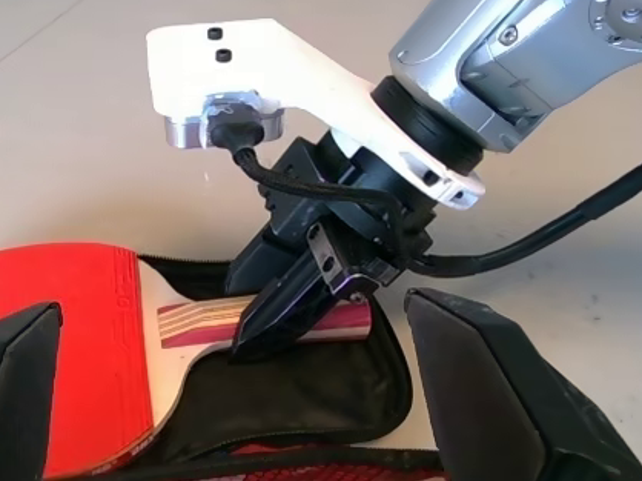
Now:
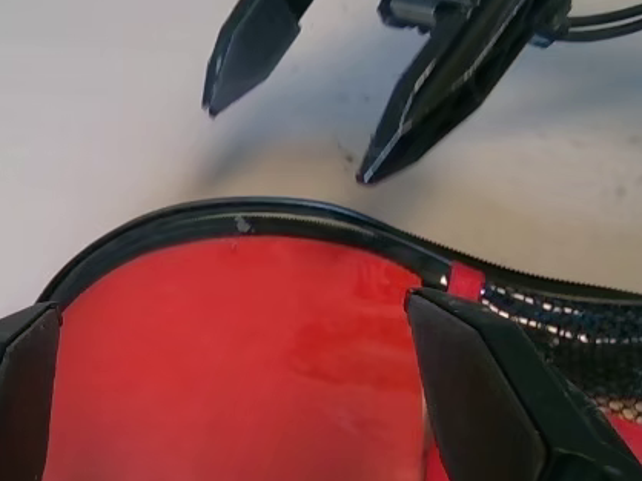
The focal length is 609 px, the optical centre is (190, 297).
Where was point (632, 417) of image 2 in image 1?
out of view
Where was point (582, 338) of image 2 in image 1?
hidden
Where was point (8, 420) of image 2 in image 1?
on the gripper
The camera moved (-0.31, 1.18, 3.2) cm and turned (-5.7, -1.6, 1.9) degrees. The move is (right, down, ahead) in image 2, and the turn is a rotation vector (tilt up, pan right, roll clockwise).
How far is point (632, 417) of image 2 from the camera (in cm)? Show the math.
Match in image 1: out of view, so can't triangulate
Estimated depth ≈ 19.5 cm
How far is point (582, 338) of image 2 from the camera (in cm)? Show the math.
Match in image 1: hidden, so can't triangulate
Estimated depth ≈ 21.2 cm
